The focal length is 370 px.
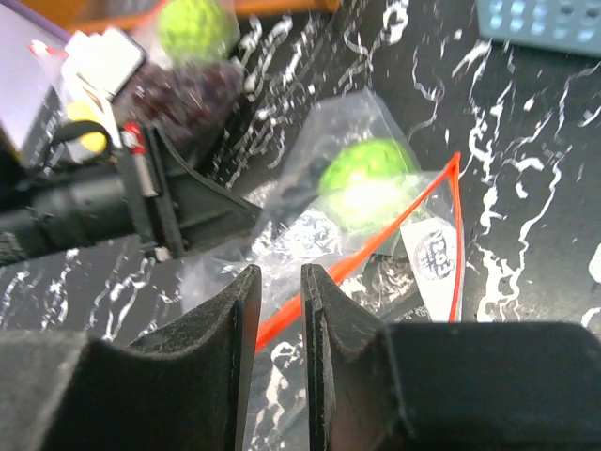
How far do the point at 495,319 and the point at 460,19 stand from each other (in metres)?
0.25

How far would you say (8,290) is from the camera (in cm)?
49.4

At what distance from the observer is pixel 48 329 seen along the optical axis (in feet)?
1.42

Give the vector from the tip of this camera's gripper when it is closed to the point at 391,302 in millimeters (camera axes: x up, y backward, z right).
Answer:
(-37, -122, 74)

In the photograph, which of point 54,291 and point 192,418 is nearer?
point 192,418

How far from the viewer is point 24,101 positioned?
59.0 cm

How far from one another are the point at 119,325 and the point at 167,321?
67 mm

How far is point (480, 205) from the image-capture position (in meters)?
0.26

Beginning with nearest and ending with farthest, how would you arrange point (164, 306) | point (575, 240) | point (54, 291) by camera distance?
point (575, 240) < point (164, 306) < point (54, 291)

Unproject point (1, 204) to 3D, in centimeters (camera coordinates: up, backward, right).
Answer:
(1.6, -23.0, -18.9)

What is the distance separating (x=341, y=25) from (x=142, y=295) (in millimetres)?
342

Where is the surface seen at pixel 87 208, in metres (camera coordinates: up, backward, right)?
(0.014, -0.246, -0.143)

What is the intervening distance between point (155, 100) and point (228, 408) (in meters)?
0.31

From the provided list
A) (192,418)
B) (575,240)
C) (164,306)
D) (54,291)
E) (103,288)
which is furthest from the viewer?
(54,291)

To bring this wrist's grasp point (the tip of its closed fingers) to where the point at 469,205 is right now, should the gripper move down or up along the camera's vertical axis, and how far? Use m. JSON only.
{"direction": "up", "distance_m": 0.034}

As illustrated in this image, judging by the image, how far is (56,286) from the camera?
0.45m

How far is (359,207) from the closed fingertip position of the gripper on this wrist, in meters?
0.12

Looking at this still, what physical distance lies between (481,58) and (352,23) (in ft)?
0.44

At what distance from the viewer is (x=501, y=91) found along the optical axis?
27.9cm

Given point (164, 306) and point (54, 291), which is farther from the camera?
point (54, 291)

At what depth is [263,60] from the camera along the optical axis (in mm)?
403

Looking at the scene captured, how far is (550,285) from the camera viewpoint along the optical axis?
23.1 centimetres

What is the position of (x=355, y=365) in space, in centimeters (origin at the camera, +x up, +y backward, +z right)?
(-1.7, -4.7, 0.7)

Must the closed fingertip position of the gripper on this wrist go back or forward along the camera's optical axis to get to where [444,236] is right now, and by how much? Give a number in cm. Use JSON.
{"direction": "forward", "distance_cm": 9.4}

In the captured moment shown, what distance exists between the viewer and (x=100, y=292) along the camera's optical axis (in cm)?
41.2
